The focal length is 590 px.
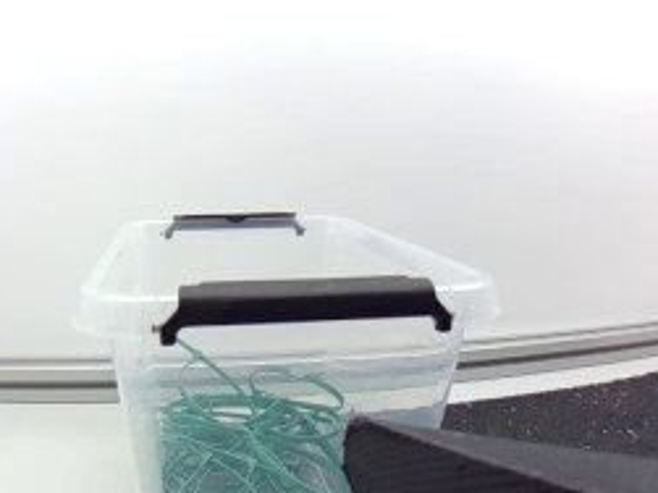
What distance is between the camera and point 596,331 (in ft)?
2.44

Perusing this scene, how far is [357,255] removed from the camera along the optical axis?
43.1 centimetres

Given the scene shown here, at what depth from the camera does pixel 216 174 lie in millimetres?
603

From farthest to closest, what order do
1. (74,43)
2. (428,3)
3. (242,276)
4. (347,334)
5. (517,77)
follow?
(517,77), (428,3), (74,43), (242,276), (347,334)

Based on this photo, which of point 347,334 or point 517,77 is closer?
point 347,334

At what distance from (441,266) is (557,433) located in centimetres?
28.4

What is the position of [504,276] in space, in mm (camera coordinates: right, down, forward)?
(219, 34, 713)

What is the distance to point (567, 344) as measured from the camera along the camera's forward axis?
27.71 inches

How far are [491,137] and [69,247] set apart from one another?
0.49 m

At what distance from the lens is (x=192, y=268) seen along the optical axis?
0.49 metres

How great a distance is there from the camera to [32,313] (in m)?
0.57

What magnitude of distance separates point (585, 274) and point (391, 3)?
419 millimetres

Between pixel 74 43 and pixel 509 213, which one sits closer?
pixel 74 43

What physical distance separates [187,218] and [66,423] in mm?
226

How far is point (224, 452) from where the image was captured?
9.81 inches

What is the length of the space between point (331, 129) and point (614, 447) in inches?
16.63

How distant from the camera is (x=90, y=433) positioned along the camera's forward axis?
483 millimetres

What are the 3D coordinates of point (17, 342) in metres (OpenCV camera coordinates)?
(-0.331, 0.104, 0.569)

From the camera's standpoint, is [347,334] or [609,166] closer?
[347,334]

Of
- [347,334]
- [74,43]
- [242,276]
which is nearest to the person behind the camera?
[347,334]

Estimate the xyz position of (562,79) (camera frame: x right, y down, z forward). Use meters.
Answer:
(0.308, -0.207, 0.702)

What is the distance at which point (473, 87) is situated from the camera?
0.67 meters

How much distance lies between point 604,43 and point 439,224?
1.171ft
